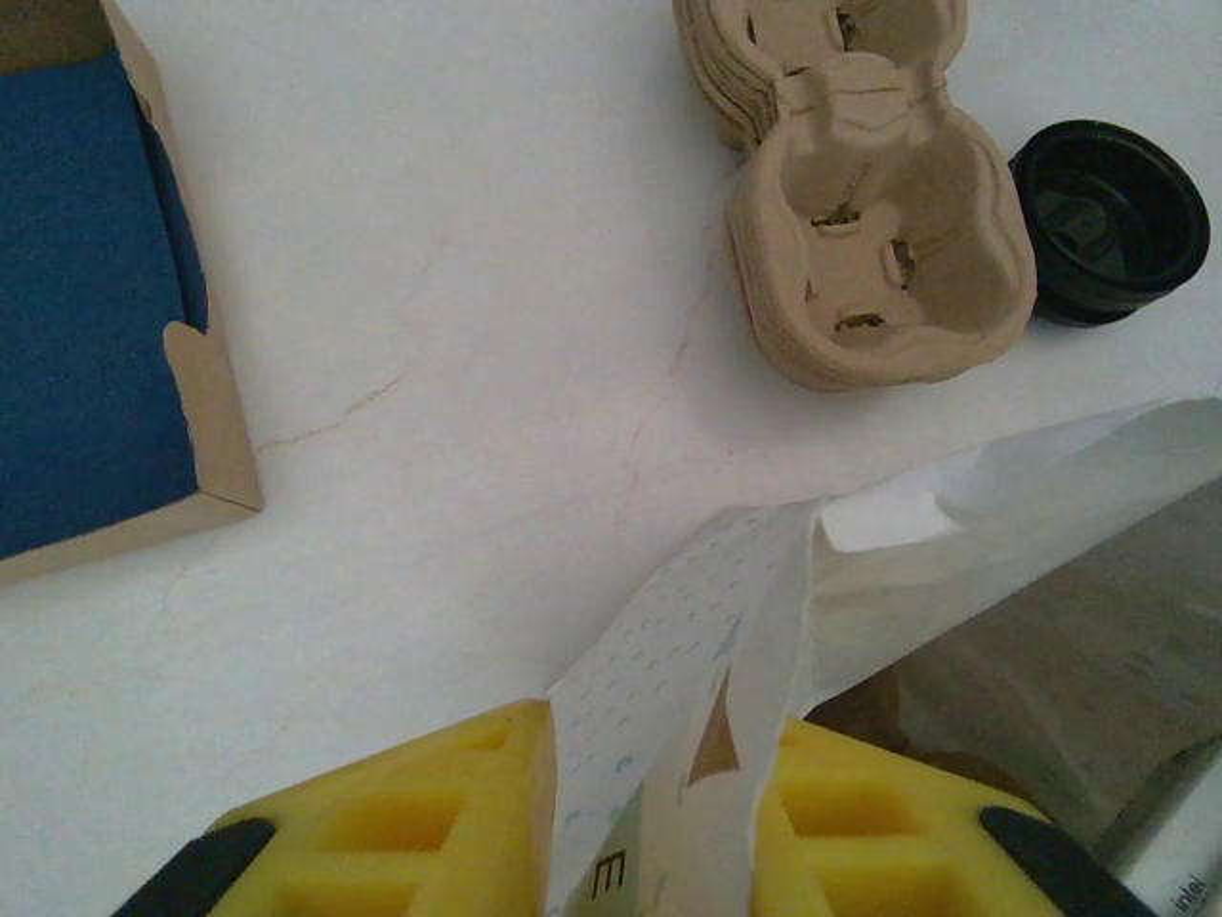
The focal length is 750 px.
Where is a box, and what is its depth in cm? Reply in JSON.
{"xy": [125, 447], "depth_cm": 28.8}
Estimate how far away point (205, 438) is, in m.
0.25
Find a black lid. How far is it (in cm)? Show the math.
Position in the image: (1114, 211)
Edges: (1096, 122), (1132, 314)
Span in the image = sqrt((1132 - 1096)^2 + (314 - 122)^2) = 195 px
Actual span: about 8.9 cm
Depth = focal length * actual span / span in the image = 750 * 8.9 / 195 = 34.2 cm
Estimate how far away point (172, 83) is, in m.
0.32
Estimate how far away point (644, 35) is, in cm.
35.6
